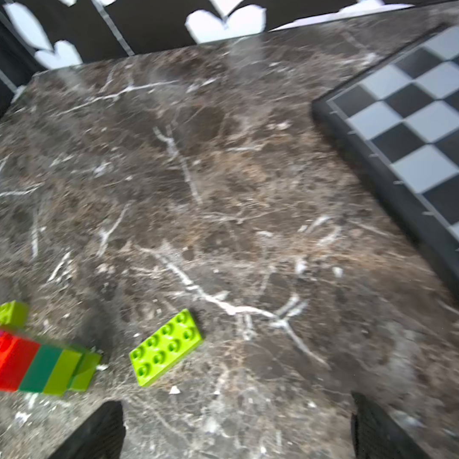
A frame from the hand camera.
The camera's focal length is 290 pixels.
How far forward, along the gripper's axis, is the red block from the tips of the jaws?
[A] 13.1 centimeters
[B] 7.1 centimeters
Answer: [B] 7.1 centimeters
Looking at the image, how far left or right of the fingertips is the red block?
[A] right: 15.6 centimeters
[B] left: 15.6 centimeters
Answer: [B] left: 15.6 centimeters
